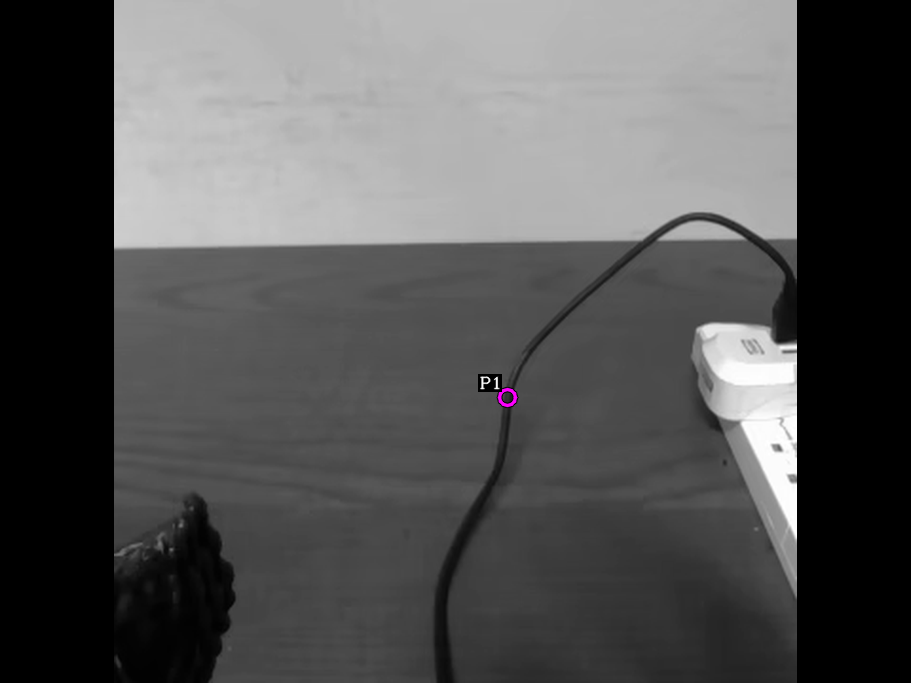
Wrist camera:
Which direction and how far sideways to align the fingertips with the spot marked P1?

left by 0.7cm

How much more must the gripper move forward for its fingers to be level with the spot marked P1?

around 26.9cm

